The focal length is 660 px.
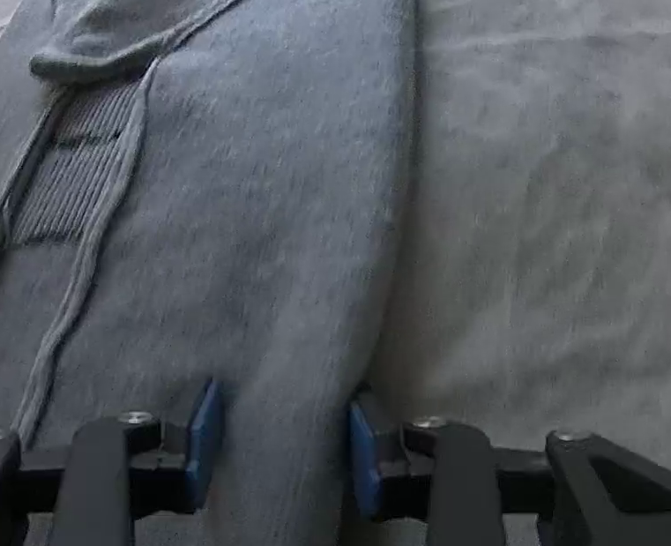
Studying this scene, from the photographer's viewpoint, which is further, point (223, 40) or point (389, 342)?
point (223, 40)

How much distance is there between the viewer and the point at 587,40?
220 millimetres

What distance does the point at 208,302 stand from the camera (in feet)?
0.607

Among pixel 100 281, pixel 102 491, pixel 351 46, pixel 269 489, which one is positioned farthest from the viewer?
pixel 351 46

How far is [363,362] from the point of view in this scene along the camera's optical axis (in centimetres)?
16.3

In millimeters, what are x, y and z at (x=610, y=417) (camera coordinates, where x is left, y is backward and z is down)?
(-65, -142, 34)

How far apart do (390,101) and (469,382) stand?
9.9 centimetres

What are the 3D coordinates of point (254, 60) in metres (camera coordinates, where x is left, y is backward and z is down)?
(0.031, -0.247, -0.084)

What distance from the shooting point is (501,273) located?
0.572 ft

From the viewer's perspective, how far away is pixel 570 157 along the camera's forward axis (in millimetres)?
190

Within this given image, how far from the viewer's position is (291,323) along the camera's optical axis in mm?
173

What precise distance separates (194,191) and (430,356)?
98 millimetres

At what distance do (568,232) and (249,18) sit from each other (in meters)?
0.171

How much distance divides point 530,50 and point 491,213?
7.9 cm

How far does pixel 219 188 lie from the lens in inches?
8.30

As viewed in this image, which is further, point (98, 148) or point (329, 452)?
point (98, 148)

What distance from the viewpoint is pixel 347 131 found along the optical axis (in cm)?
20.9

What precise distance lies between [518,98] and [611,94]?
1.29 inches

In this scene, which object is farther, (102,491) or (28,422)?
(28,422)

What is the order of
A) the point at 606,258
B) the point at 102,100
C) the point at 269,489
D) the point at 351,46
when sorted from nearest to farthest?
1. the point at 269,489
2. the point at 606,258
3. the point at 351,46
4. the point at 102,100

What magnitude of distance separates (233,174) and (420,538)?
133mm

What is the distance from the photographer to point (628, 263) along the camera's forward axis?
0.541 ft

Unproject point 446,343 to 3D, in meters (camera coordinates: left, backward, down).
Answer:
(-0.029, -0.167, 0.018)
